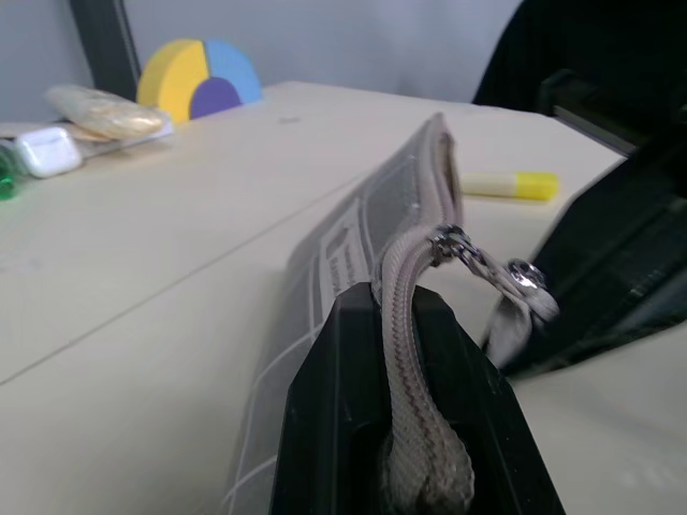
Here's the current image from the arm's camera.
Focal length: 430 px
which nearer point (114, 32) vs point (186, 86)	point (186, 86)
depth at point (564, 263) (inches)	3.5
distant one of point (595, 247), the grid pouch at pixel (354, 237)	grid pouch at pixel (354, 237)
